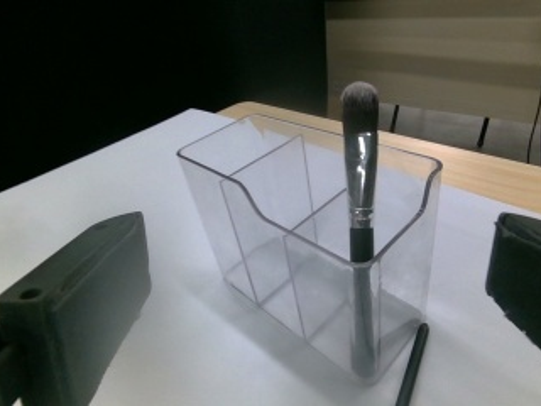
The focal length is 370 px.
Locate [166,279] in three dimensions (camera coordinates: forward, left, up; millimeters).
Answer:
(270, 75, -56)

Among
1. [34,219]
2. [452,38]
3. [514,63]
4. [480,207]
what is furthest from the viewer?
[452,38]

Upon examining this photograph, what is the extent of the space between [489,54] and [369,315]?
132.6 centimetres

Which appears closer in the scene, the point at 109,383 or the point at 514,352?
the point at 514,352

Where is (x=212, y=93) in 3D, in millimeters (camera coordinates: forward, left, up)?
(1045, 164, 309)

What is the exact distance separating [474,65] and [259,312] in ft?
4.32

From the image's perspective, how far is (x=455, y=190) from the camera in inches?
11.47

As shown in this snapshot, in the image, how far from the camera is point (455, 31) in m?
1.20

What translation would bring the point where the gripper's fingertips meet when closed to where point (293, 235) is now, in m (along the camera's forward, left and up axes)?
(0.040, 0.004, -0.006)

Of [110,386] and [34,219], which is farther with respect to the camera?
[34,219]

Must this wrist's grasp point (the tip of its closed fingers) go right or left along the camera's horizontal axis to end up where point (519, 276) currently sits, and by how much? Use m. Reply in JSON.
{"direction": "right", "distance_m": 0.035}

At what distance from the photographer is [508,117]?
1219 millimetres

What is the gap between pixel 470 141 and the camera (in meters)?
1.61

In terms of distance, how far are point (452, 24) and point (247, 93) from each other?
73.2cm

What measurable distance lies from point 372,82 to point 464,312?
1.48 m

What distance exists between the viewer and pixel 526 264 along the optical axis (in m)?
0.07

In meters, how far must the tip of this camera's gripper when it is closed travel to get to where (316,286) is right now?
0.06

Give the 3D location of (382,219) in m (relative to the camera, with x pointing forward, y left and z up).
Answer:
(0.185, -0.057, -0.008)

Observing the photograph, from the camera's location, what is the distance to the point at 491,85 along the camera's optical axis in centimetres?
120.4

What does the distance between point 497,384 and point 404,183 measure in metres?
0.10

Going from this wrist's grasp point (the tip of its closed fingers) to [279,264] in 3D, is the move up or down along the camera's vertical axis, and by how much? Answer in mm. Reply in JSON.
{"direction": "down", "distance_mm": 21}

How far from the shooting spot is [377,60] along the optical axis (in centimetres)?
145.2

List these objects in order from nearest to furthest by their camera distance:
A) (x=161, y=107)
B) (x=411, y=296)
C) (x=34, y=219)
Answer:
(x=411, y=296)
(x=34, y=219)
(x=161, y=107)

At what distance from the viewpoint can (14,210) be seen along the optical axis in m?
0.40

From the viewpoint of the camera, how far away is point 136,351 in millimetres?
223

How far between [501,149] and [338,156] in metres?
1.63

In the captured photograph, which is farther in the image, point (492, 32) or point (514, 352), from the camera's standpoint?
point (492, 32)
